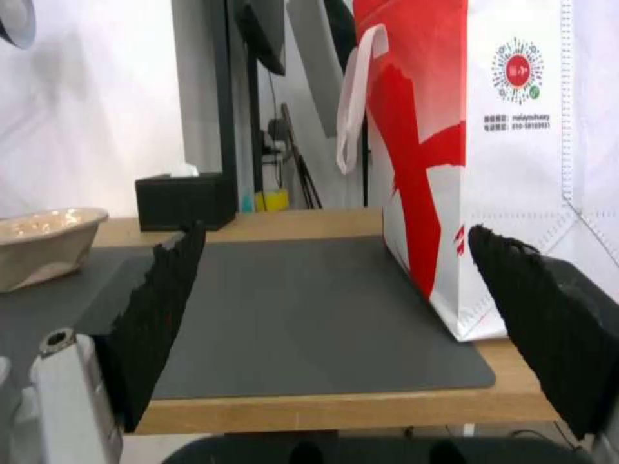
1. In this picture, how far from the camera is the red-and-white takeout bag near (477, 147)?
28.3 cm
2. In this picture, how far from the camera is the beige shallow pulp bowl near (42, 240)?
44.9 cm
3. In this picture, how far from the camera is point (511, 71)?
27.7 cm
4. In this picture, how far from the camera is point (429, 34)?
29.8 cm
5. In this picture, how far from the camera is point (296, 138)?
286.7 cm
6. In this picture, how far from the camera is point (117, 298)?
7.7 cm
